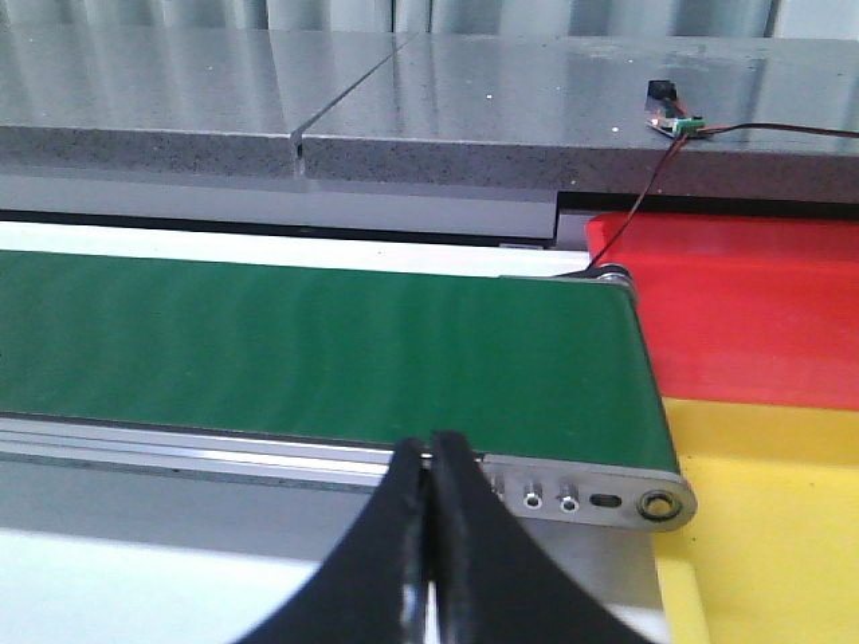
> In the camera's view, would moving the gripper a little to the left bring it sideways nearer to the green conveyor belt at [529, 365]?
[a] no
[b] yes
a
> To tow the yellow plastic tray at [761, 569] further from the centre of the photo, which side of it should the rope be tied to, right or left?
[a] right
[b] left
a
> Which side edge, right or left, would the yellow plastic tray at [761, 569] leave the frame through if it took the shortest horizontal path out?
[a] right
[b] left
a
